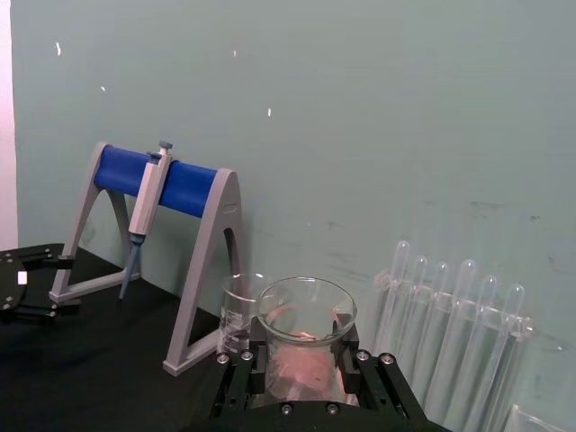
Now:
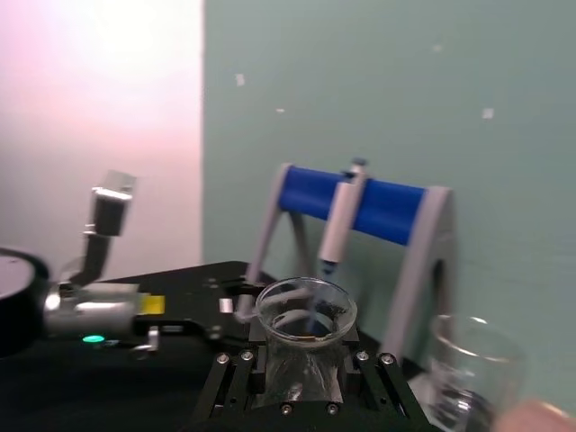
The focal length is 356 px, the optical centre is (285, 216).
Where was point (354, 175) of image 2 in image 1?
[159, 157]
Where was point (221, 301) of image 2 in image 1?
[19, 274]
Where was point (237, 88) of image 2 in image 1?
[54, 57]
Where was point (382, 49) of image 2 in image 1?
[194, 44]
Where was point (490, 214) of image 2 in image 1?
[271, 193]
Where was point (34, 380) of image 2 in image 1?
out of view
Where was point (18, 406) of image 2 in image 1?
out of view
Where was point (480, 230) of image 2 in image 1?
[265, 206]
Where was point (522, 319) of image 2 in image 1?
[292, 272]
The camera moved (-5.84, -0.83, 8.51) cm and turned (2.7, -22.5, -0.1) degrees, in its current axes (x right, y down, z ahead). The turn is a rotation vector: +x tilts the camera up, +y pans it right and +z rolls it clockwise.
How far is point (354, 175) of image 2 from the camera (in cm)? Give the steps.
Same point in image 1: (159, 157)
Lens distortion: small
Without the rotation = (159, 157) rotated by (-2.7, 22.5, 0.1) degrees = (304, 177)
Shift in x = 304 - 354 = -50 px
Pixels from centre = 304 - 285 = 19 px
Depth = (focal length * move right - pixels from centre * move ahead) / shift = (356 * (-5.84) - 19 * 8.51) / (-50) = (-2079.04 - 161.69) / (-50) = -2240.73 / (-50) = 44.8 cm
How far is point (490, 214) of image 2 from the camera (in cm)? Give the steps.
Same point in image 1: (271, 193)
Lens distortion: small
Without the rotation = (271, 193) rotated by (-2.7, 22.5, 0.1) degrees = (416, 209)
Shift in x = 416 - 490 = -74 px
Pixels from centre = 416 - 285 = 131 px
Depth = (focal length * move right - pixels from centre * move ahead) / shift = (356 * (-5.84) - 131 * 8.51) / (-74) = (-2079.04 - 1114.81) / (-74) = -3193.85 / (-74) = 43.2 cm
